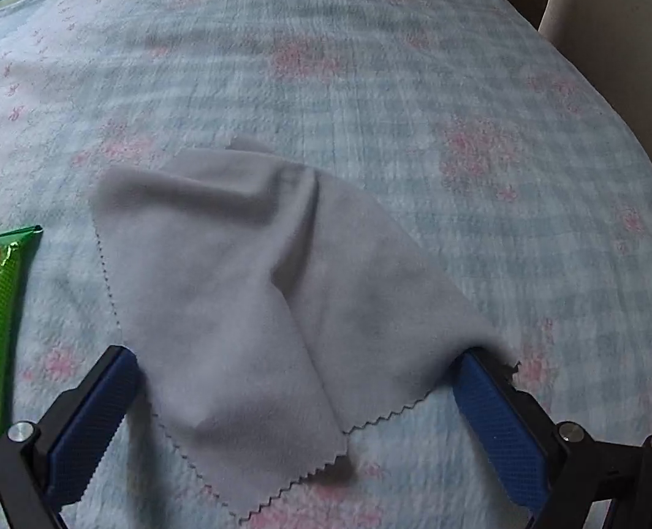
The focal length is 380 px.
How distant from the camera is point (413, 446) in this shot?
0.103 metres

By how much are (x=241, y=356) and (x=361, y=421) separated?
0.041 m

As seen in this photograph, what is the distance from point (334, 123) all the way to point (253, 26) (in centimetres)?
11.5

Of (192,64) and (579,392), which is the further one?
(192,64)

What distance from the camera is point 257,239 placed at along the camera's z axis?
0.440ft

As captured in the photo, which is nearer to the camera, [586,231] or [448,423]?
[448,423]

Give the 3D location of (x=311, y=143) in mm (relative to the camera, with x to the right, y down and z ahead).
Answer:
(-6, -53, 160)

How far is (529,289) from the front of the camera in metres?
0.128

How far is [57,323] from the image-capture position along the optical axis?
0.117m

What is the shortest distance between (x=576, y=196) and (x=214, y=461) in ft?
0.608

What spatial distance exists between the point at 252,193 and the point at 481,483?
0.131 m

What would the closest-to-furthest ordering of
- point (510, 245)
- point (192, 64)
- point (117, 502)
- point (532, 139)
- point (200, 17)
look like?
point (117, 502) < point (510, 245) < point (532, 139) < point (192, 64) < point (200, 17)

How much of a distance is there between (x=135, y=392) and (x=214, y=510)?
0.045m

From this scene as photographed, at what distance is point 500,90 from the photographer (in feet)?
0.609

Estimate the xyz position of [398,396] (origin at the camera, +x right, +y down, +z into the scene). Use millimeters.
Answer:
(23, 41, 110)

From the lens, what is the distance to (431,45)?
0.671 ft

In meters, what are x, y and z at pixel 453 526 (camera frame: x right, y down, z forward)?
(0.041, 0.081, 0.091)

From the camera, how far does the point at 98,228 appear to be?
13.6 cm

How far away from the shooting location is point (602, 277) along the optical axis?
0.129m

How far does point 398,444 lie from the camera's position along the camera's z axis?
0.104 m

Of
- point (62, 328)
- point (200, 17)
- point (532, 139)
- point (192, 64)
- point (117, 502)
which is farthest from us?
point (200, 17)

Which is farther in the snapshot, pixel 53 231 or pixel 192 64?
pixel 192 64

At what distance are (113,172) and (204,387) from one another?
0.101 m
